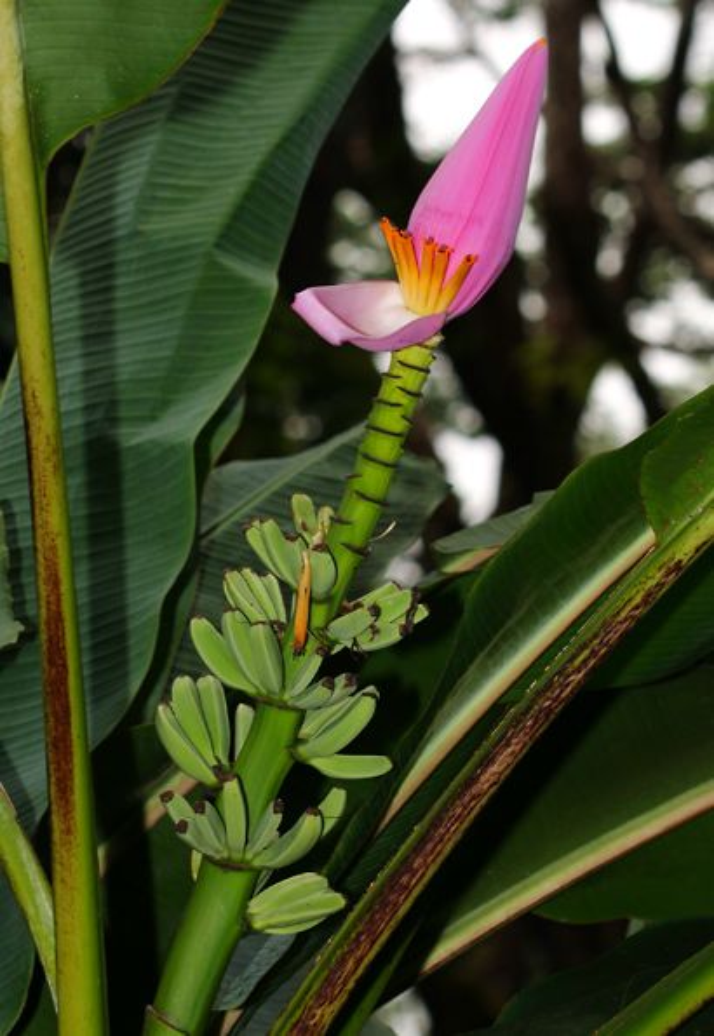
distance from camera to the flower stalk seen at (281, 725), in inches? It's roughly 51.7 inches from the lens.
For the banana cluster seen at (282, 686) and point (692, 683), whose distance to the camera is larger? Point (692, 683) is deeper.
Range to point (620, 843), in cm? Roughly 157.6 centimetres.
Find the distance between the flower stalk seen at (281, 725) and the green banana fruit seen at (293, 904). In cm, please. They're about 10.9 centimetres apart.
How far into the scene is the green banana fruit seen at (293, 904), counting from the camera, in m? About 1.333 metres.
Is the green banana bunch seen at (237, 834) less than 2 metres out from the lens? yes
